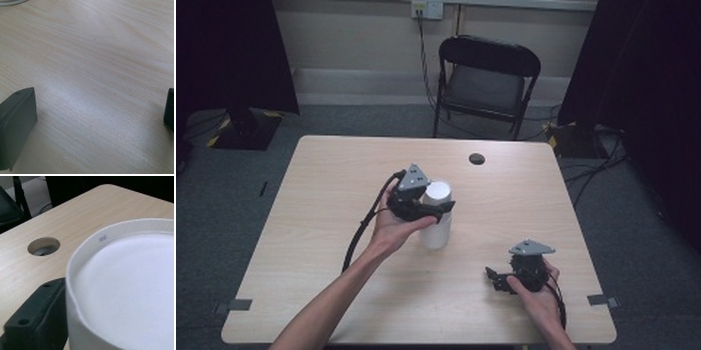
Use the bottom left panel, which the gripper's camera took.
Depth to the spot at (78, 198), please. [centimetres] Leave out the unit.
52.7
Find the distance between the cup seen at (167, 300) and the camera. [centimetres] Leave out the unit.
6.6
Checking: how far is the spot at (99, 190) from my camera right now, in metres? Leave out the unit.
0.554
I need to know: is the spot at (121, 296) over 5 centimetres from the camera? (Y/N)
Y
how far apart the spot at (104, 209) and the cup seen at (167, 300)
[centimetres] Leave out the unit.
43.2
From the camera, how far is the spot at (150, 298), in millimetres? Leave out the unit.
67
